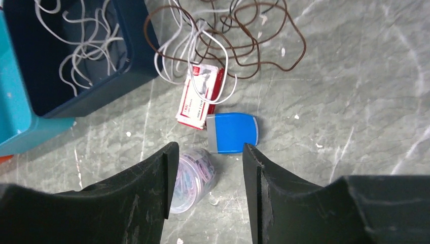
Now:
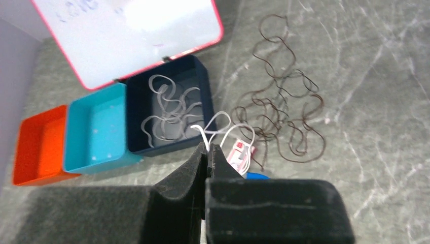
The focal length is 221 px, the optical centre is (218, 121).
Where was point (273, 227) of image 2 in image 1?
on the gripper
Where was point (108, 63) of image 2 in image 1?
out of view
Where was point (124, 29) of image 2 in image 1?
out of view
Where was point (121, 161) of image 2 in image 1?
[40, 132]
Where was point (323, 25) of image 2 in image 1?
out of view
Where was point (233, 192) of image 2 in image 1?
on the gripper
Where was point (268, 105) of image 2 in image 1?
out of view
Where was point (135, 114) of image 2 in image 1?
[40, 58]
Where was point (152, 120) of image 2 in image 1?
[70, 62]
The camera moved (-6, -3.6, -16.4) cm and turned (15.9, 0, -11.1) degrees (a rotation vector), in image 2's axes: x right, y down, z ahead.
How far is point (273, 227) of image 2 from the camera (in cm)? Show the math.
Match in image 1: it moves with the camera, so can't triangulate
Depth by eye ≈ 3.0 cm
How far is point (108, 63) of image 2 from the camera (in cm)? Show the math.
Match in image 1: out of view, so can't triangulate
Depth by eye ≈ 54.9 cm
